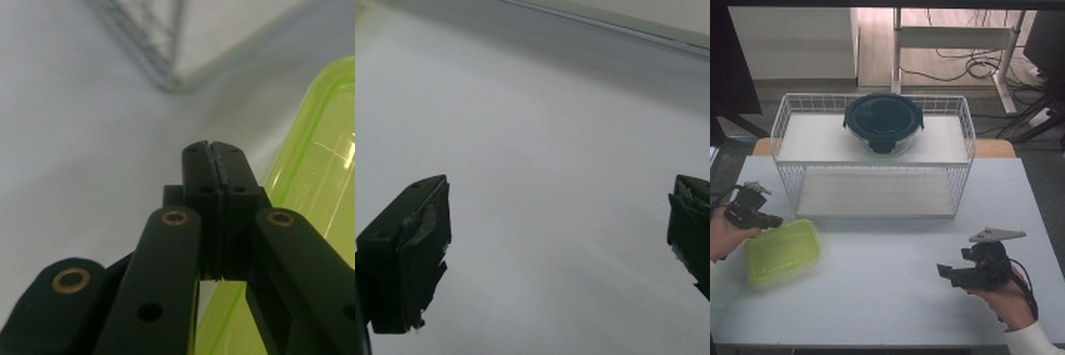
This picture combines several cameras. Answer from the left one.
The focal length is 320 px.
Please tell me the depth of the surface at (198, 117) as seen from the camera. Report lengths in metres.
That's 0.151 metres.

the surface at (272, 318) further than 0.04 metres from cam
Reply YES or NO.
YES

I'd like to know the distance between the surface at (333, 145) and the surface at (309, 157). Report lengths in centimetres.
Close to 1.4 centimetres.

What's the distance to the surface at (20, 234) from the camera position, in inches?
It's roughly 5.3 inches from the lens.

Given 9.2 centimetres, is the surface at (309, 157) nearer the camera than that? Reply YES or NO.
NO

